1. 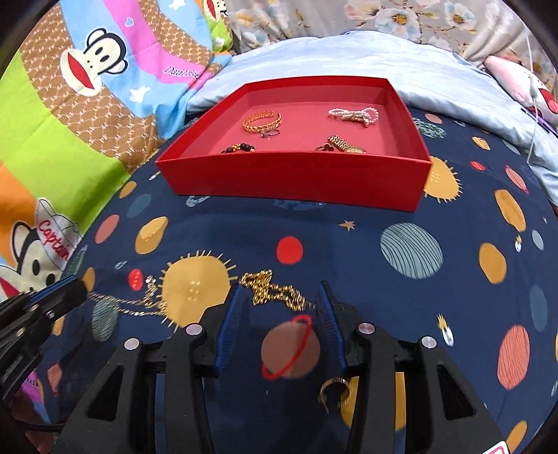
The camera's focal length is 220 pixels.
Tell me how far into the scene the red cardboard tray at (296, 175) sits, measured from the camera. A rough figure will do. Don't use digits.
Fifteen centimetres.
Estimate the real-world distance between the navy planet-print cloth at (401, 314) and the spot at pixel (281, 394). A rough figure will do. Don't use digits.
Nine centimetres.
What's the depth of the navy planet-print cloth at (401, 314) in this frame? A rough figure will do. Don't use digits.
Eleven centimetres.
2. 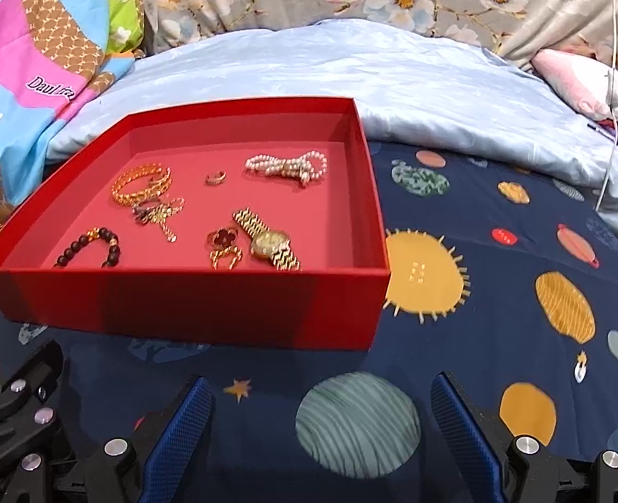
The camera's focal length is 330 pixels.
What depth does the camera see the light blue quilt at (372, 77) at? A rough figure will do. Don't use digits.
Forty-five centimetres.
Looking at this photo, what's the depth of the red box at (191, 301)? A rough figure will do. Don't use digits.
Twelve centimetres.
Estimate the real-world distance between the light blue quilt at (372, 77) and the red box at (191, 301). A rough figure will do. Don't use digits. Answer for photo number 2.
Forty-six centimetres.
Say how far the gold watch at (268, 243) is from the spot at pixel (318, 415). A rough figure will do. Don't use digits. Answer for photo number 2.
Ten centimetres.
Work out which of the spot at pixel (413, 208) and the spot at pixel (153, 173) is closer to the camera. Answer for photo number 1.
The spot at pixel (413, 208).
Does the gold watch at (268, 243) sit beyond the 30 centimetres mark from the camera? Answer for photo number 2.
No.
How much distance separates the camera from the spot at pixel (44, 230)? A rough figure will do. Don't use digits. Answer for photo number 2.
Twenty centimetres.
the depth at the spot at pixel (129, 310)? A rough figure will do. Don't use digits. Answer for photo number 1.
Fifteen centimetres.
